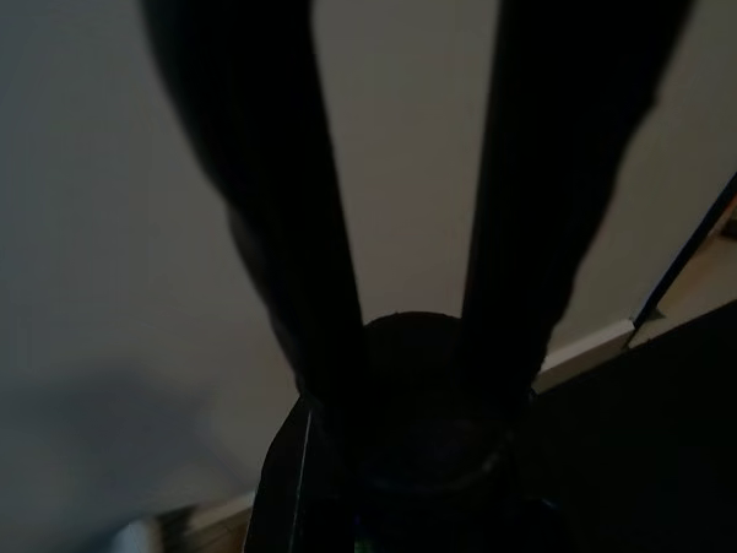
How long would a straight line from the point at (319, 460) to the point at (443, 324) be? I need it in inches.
1.1 in
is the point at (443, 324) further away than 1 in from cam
yes
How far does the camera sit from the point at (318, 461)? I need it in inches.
2.9 in
